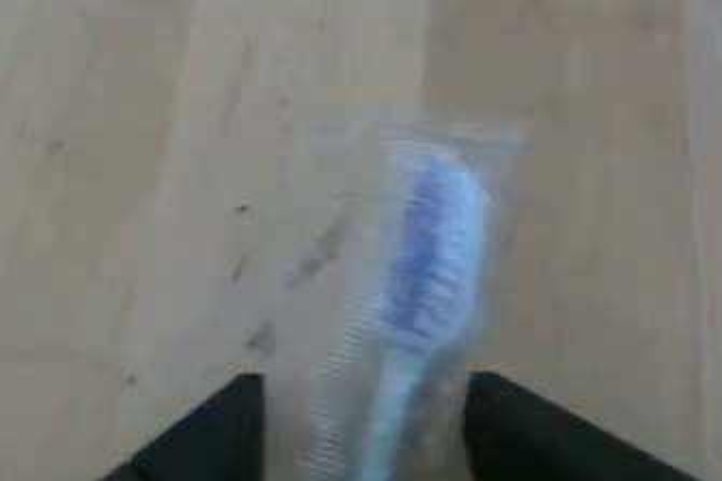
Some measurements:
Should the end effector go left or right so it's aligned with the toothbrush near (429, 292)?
right
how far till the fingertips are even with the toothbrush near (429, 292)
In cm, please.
0.7
